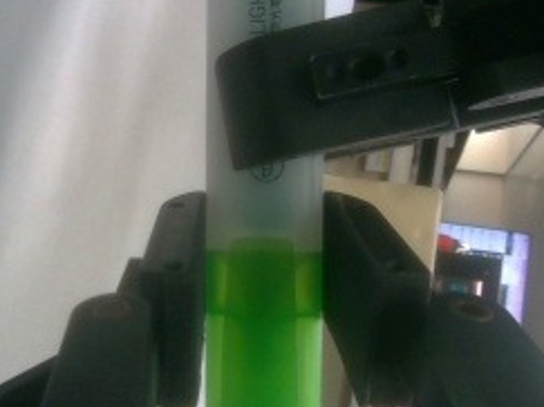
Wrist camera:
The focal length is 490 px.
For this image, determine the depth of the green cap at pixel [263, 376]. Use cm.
Depth: 7.8 cm.
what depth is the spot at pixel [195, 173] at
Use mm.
Roughly 226 mm from the viewpoint.
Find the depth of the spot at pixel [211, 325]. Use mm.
Roughly 80 mm.
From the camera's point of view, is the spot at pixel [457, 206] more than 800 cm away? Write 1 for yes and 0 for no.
0
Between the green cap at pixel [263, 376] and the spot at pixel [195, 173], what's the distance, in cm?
That's roughly 15.7 cm.
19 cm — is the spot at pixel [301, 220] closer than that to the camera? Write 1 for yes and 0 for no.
1
